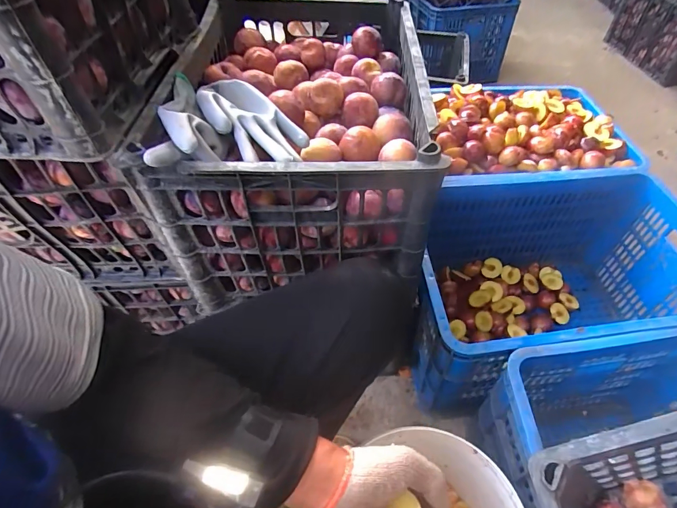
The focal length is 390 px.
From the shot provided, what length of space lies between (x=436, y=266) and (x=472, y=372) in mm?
355

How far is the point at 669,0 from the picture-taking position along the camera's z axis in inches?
56.15

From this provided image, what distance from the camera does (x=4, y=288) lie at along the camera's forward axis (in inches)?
10.56

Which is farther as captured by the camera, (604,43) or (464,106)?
(604,43)

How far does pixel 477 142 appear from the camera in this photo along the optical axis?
0.799 m

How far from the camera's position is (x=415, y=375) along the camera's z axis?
2.678ft

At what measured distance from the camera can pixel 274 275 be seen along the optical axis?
0.565m

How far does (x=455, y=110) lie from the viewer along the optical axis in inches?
34.63

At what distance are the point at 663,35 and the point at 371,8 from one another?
1540mm

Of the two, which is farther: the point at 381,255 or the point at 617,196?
the point at 617,196

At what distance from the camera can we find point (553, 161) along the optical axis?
787 millimetres

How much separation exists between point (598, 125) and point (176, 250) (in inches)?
35.79

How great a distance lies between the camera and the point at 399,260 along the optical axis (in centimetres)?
53.8

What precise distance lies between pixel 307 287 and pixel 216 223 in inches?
5.16

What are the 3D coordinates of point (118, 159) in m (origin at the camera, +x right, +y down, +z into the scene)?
(-0.214, -0.093, 0.412)

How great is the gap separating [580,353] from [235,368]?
1.529 feet

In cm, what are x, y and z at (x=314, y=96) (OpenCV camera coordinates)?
(-3.2, -21.7, 54.8)

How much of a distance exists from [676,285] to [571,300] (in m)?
0.211

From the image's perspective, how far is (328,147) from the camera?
1.672ft

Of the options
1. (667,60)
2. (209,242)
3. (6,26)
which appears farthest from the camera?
(667,60)

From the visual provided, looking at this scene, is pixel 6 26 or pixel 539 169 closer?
pixel 6 26

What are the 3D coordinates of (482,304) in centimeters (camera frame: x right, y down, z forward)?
(31.7, 11.2, 83.0)

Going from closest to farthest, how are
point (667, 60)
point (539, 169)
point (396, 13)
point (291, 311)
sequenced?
point (291, 311), point (396, 13), point (539, 169), point (667, 60)
